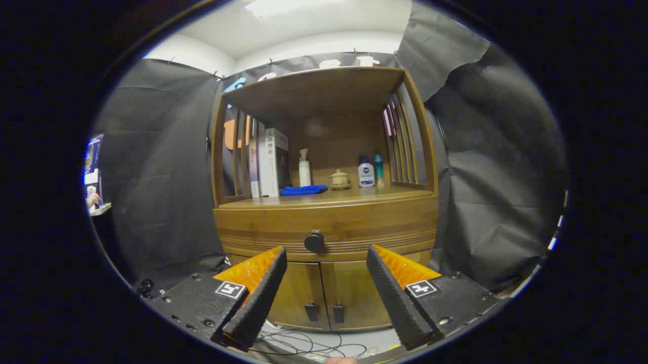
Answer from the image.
Question: Locate a knob and estimate the distance from the camera (cm).
Answer: (314, 241), 29 cm

Question: How much distance separates the camera from point (265, 146)? A rough figure will do.
Answer: 53 cm from the camera.

Question: Any idea how far the brown wooden cabinet at (326, 222) is from point (319, 303)? A rough figure will do.
Answer: roughly 29 cm

